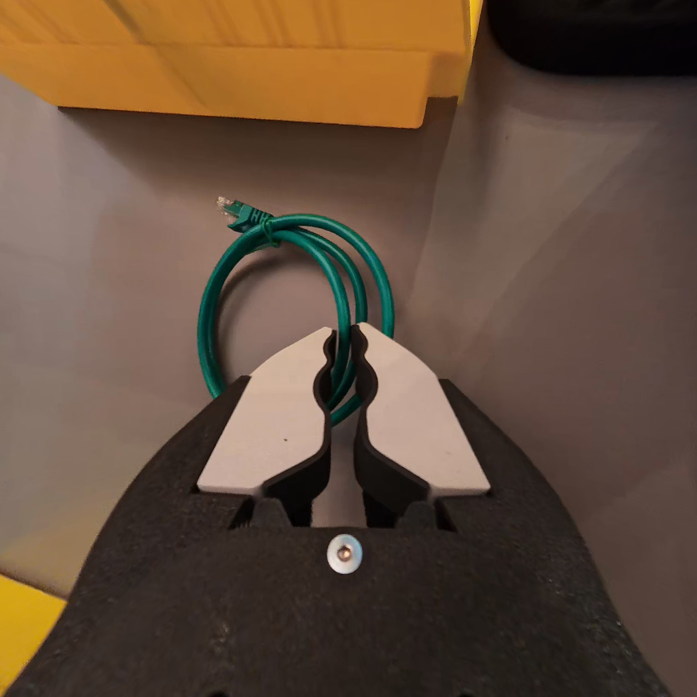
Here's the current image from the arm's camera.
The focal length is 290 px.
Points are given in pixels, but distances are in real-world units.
Measure the straight-line distance from the spot at pixel (120, 172) to the spot at pixel (9, 432). A rough figure will do. Write numbers in words. twenty centimetres
Measure the straight-line distance from the spot at pixel (615, 322) to the spot at pixel (337, 39). A rough figure will do. Write numbers in words. eighteen centimetres
Measure the straight-line distance from the spot at pixel (223, 213) to the spot at pixel (17, 364). A rough figure will do. Write numbers in words. nineteen centimetres
Please tell me the depth of the spot at pixel (337, 39) as seen from the camera. A rough figure will do. Write numbers in words. twelve centimetres
How far off is the spot at pixel (17, 364) from whoever took this picture? A rough figure will do. Write numbers in words. twenty-one centimetres
Is the camera more than 10 centimetres away from the spot at pixel (223, 213)? Write 1 for yes and 0 for no. 1
From this vantage point, how far off is the spot at pixel (9, 432)? A rough figure will do. Write numbers in words. twenty-one centimetres
